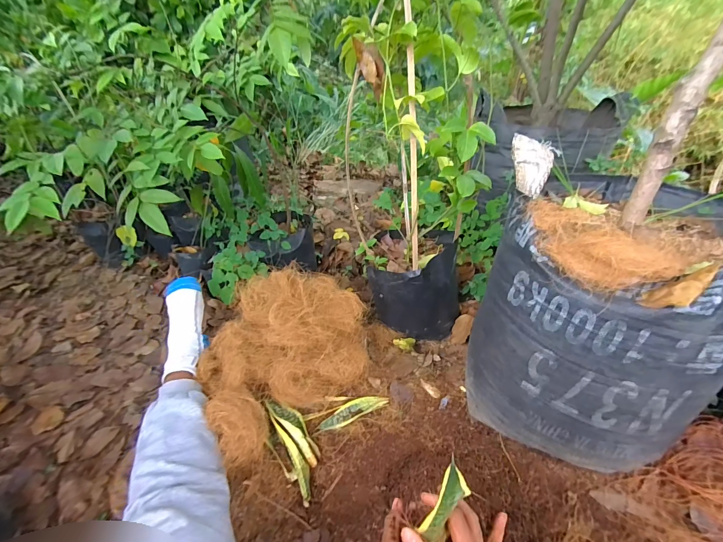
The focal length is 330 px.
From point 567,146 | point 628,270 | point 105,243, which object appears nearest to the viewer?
point 628,270

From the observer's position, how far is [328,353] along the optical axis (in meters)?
0.703

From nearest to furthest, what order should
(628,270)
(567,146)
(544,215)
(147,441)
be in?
(628,270), (544,215), (147,441), (567,146)

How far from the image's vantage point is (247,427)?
621mm

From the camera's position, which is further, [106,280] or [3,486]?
[106,280]

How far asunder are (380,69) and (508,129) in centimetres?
52.9

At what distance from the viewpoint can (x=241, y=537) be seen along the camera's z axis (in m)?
0.562

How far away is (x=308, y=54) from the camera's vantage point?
29.67 inches

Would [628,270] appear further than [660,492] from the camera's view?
No

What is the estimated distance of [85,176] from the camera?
2.224ft

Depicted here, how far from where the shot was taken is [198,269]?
3.396 ft

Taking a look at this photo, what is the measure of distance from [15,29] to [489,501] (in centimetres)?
227.3

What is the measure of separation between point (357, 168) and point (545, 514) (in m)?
1.585

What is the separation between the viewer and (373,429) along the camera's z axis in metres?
0.671

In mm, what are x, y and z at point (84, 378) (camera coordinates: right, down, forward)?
(-702, 273, 832)

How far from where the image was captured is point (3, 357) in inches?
34.97

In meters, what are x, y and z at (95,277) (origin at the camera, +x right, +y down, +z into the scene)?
(-0.980, 0.025, 1.208)

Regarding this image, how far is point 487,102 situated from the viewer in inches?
37.15

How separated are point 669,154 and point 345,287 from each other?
0.793 metres

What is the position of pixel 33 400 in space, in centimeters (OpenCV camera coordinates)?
(-78.5, 30.9, 78.4)

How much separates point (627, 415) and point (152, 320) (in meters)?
1.130

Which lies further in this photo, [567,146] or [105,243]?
[105,243]

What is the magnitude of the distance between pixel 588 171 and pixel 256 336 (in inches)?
38.38
